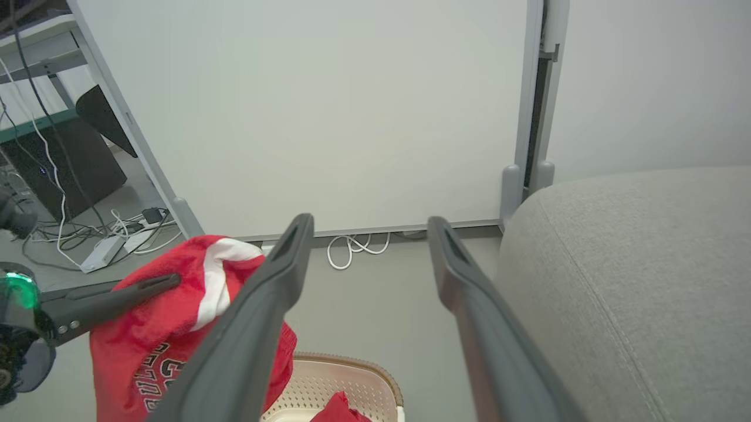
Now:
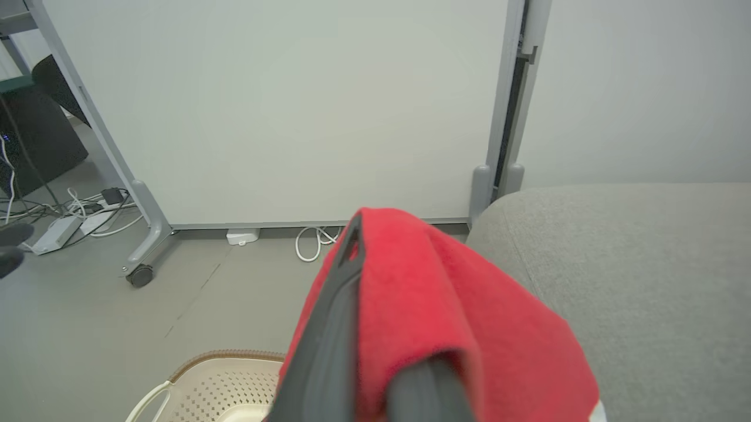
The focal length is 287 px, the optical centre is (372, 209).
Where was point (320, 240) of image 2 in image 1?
[351, 248]
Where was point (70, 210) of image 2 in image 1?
[114, 230]
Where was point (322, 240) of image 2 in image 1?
[353, 248]
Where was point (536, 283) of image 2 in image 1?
[583, 268]
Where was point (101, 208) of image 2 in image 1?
[142, 228]
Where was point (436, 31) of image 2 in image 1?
[458, 38]
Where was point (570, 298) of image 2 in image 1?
[620, 279]
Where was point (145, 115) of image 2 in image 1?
[187, 135]
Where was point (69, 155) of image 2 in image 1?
[111, 180]
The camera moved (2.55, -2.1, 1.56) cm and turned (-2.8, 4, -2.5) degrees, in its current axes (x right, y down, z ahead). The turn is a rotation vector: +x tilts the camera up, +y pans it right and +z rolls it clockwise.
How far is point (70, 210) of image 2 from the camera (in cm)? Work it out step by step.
Match in image 1: (114, 230)
Lens distortion: too large to triangulate
Depth ≈ 115.3 cm
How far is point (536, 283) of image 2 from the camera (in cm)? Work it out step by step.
Match in image 1: (583, 268)
Lens distortion: small
Without the rotation = (583, 268) rotated by (2.8, -4, 2.5) degrees = (550, 259)
Parallax in y = 259 − 283 = -24 px
Pixels from centre = 259 − 209 = 50 px
Depth = (focal length × move down − pixels from centre × move ahead) ÷ parallax = (287 × (-2.1) − 50 × 1.56) ÷ (-24) = (-602.7 − 78) ÷ (-24) = -680.7 ÷ (-24) = 28.4 cm
